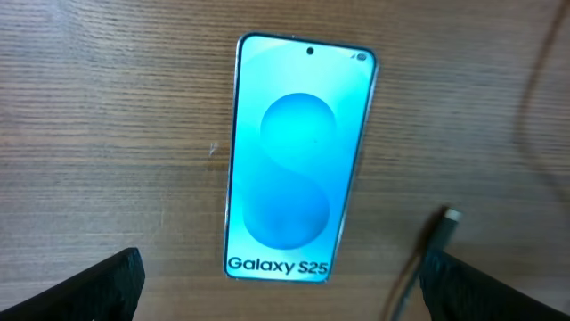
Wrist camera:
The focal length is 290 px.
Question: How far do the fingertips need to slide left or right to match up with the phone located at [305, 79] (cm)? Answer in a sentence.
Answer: Taken left-right from the claw, the phone is located 1.1 cm to the right.

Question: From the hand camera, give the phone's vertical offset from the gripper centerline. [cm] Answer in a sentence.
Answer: Relative to where the jaws point in the wrist view, the phone is 4.5 cm up.

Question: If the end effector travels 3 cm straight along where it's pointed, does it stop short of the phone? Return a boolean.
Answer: True

